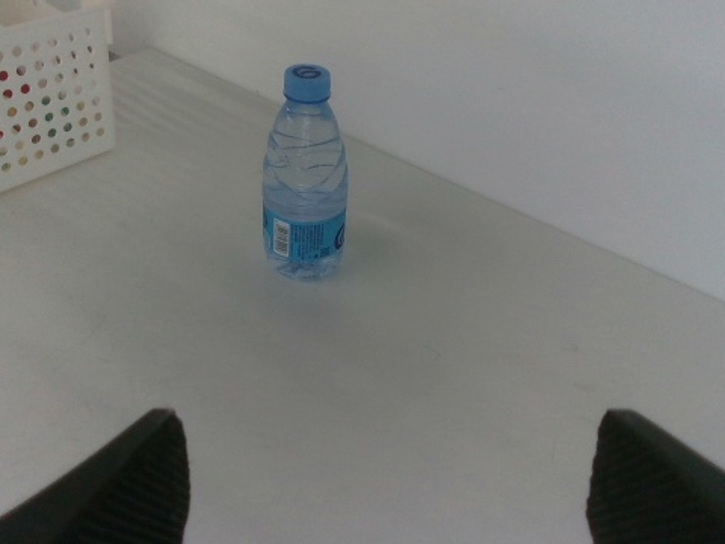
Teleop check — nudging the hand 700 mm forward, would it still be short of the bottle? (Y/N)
N.
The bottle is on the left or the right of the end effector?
Confirmed: left.
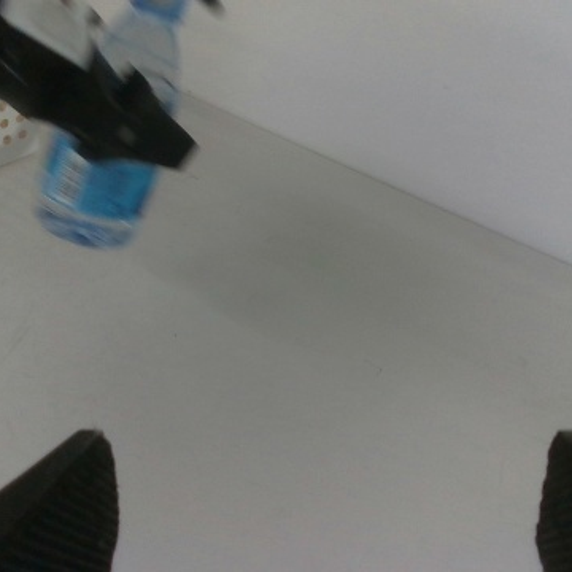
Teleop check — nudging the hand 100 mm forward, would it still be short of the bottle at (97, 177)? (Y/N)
Y.
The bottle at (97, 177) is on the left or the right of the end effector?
Confirmed: left.
